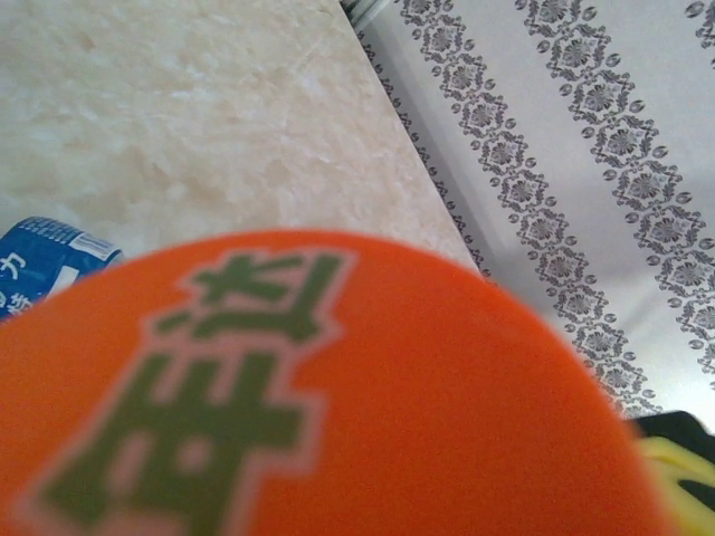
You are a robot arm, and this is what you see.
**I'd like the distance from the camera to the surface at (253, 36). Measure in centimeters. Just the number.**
45.6

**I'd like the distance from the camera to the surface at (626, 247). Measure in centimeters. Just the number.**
55.2

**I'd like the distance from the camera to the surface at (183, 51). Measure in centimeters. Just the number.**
38.9

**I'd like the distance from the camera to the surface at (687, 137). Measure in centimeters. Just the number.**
47.9

